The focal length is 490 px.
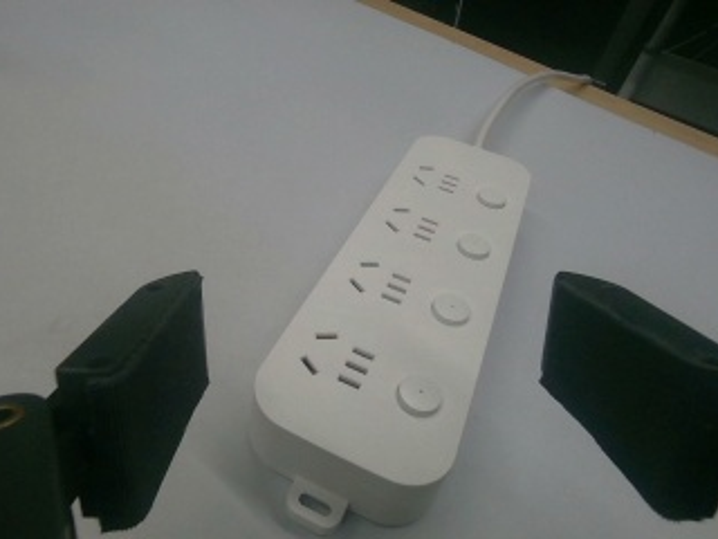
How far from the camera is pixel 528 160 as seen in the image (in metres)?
0.35

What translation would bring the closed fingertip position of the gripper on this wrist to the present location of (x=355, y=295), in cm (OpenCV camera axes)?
(-0.1, 0.3, 7.3)

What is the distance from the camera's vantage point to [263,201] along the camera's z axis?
0.27 meters

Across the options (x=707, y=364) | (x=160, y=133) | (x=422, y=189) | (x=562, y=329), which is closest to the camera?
(x=707, y=364)

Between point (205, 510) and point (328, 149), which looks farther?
point (328, 149)

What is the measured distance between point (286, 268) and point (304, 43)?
28.5cm

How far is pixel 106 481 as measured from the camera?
64 millimetres

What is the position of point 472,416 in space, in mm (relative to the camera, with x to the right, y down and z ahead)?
(44, 58, 196)

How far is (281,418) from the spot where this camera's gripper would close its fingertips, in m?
0.06

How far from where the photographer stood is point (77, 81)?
1.059ft

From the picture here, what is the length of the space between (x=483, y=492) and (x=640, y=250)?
190mm

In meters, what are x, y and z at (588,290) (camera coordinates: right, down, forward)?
(0.041, 0.004, 0.090)

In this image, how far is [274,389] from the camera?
0.15 metres

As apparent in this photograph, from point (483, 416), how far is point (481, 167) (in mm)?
135

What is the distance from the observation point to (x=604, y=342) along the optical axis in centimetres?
8.4

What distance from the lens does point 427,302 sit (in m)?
0.19

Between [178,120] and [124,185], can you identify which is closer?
[124,185]

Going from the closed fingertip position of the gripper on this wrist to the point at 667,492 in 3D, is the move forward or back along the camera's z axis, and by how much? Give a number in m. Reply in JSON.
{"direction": "back", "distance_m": 0.038}

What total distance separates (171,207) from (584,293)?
0.21 meters

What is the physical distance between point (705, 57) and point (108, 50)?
5.559 ft

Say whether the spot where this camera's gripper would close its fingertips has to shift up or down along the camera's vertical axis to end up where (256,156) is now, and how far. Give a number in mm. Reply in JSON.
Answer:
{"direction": "up", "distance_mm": 76}

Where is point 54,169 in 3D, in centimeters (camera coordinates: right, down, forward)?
(-16.7, -5.5, 25.4)

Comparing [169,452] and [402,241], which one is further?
[402,241]

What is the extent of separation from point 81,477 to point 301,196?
224 mm

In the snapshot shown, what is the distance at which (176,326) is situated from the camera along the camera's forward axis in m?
0.08

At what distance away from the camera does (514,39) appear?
182.5 centimetres

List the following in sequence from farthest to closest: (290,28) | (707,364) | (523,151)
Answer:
(290,28) > (523,151) > (707,364)
